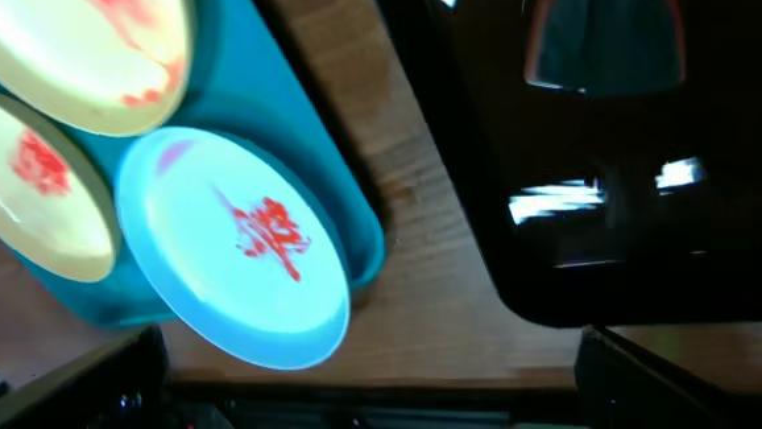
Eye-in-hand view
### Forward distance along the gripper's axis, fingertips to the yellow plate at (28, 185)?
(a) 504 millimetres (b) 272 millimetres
(b)

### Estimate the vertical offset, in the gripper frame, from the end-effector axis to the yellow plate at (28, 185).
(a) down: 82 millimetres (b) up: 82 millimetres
(a)

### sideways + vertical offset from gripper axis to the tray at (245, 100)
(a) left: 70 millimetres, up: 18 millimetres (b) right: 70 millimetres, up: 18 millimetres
(a)

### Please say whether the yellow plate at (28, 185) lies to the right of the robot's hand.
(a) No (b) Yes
(a)

